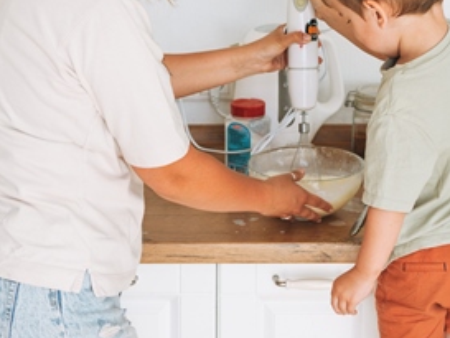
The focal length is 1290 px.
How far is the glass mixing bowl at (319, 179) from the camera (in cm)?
226.8
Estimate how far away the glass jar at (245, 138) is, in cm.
239.1
